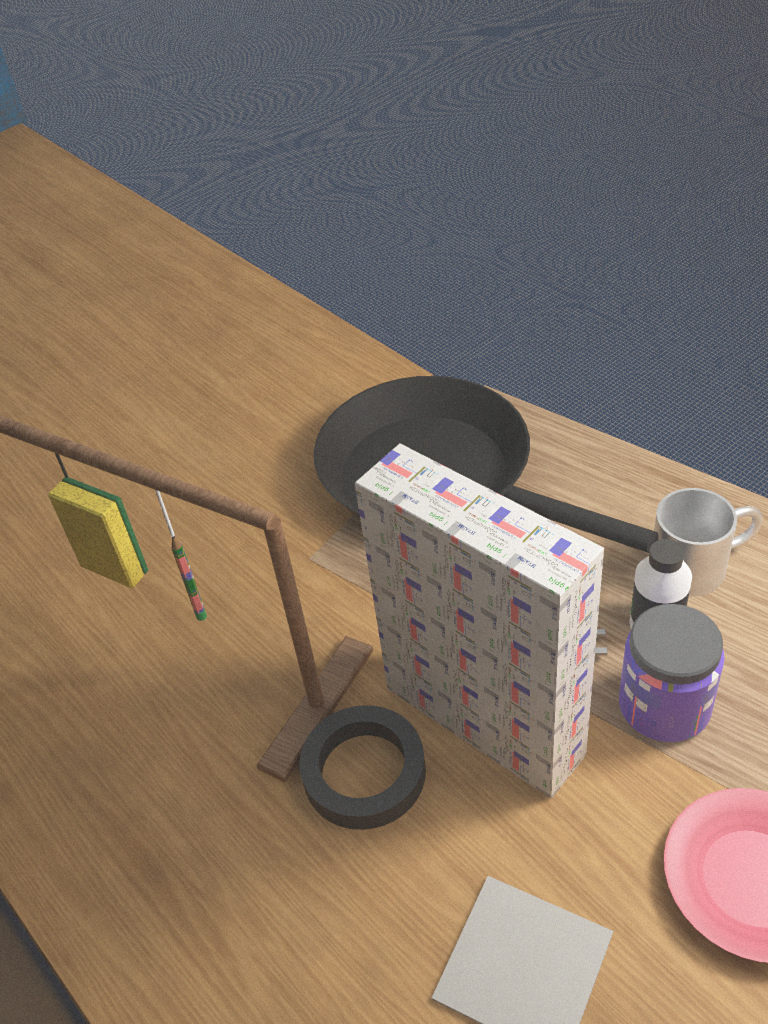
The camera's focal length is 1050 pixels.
Input: Distance between the sponge near (x=99, y=531) and point (x=102, y=326) please
Output: 62.7 centimetres.
Input: Estimate the distance from the camera to the jar near (x=671, y=672).
Output: 86.5 centimetres.
Input: Tell me the distance from the viewpoint to the mug near (x=704, y=525).
Output: 106.7 centimetres.
